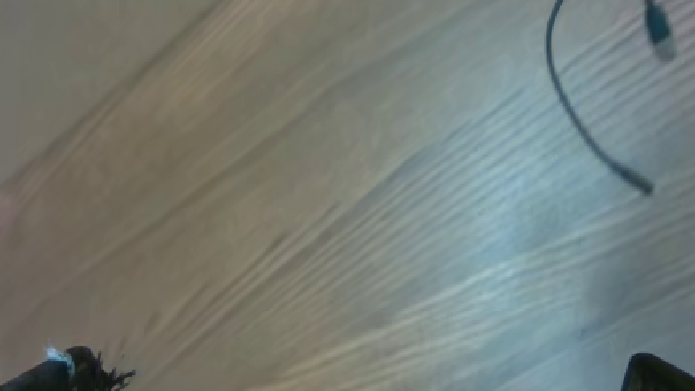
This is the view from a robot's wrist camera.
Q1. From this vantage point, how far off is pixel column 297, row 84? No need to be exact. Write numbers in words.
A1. five hundred twenty-two millimetres

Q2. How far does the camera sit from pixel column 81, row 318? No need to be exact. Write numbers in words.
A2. six hundred forty millimetres

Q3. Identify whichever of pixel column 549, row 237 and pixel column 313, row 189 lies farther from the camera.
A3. pixel column 313, row 189

